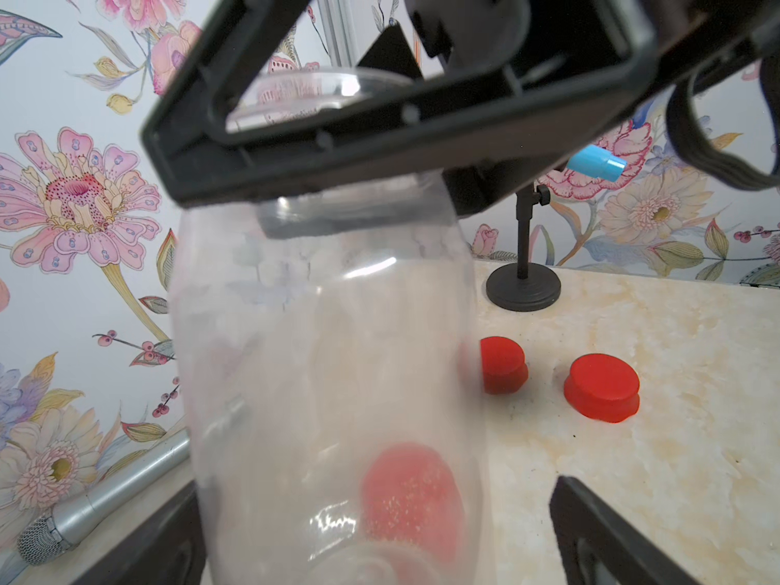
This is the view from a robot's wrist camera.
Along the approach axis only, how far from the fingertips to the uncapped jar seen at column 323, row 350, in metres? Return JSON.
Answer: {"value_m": 0.009}
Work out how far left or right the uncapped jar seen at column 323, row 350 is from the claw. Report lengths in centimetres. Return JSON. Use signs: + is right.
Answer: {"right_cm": -1.5}
